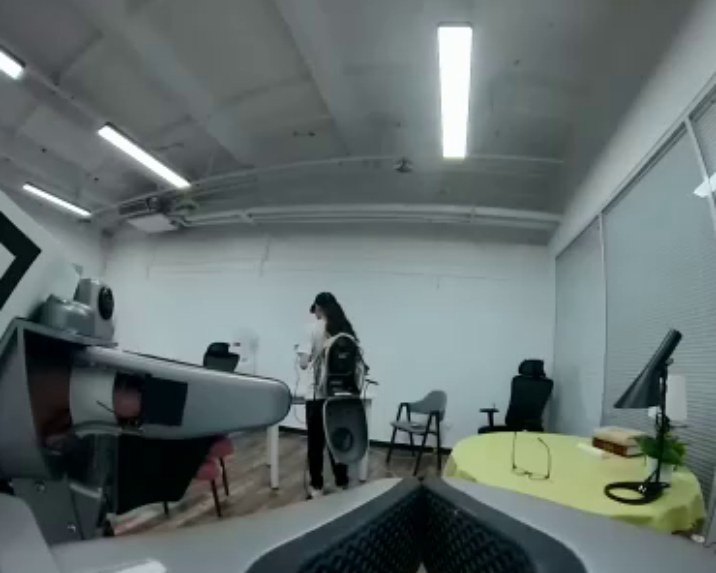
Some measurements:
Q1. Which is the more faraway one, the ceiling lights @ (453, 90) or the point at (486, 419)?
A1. The point at (486, 419)

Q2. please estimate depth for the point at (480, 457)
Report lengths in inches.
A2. 37.0 in

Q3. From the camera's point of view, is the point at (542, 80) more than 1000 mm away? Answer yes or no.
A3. Yes

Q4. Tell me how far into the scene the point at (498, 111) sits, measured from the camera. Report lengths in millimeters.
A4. 2635 mm

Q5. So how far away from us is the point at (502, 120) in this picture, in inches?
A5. 107.4 in

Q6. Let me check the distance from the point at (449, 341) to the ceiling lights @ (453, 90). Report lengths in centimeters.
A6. 251.1 cm

